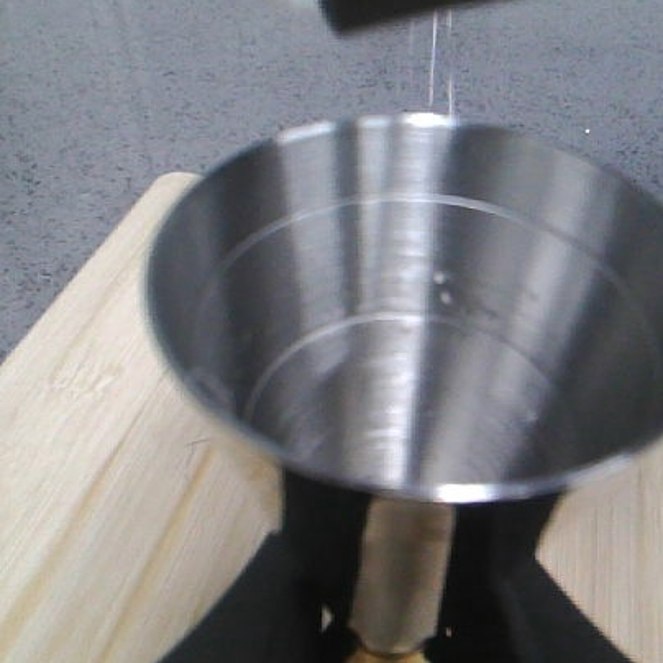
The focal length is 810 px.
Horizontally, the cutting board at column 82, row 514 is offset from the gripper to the left.
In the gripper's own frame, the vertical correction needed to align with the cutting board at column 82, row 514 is 4.3 cm down.
